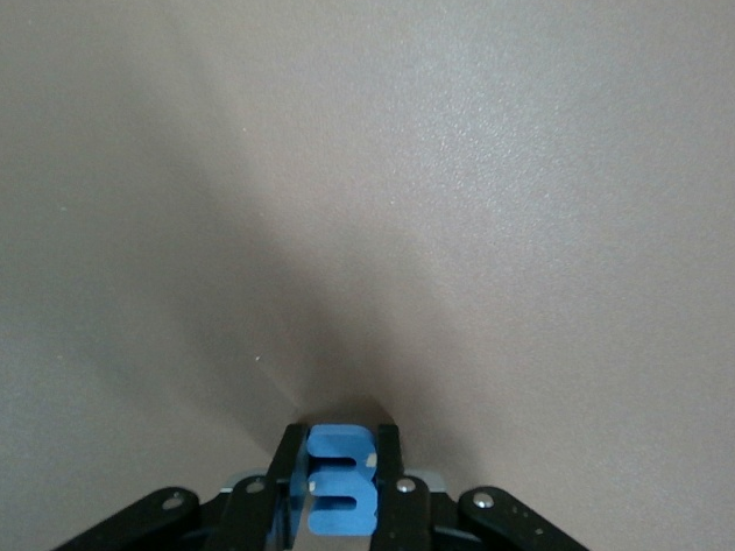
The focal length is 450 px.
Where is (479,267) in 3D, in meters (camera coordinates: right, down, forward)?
(0.037, -0.003, 0.151)

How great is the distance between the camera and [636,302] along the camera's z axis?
0.149m

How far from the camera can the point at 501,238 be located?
0.149m

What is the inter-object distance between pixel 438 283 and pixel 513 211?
1.34 inches

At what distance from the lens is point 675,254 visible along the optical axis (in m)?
0.148

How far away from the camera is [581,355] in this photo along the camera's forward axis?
0.498 feet

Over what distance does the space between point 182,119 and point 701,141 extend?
0.170m

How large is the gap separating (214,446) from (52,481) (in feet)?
0.204

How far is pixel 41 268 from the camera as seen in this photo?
156 millimetres

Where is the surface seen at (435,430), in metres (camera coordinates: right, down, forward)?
(0.023, 0.054, 0.156)

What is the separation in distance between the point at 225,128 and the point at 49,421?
12.2cm

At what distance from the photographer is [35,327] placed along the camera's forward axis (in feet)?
0.519

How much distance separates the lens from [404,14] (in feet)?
0.476

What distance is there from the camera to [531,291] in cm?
15.1

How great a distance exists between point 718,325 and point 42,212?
0.762 ft

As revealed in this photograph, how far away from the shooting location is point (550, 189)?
0.484 feet

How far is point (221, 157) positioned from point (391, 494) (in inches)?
4.56

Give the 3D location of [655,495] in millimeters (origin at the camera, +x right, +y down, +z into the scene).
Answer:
(100, 77, 154)
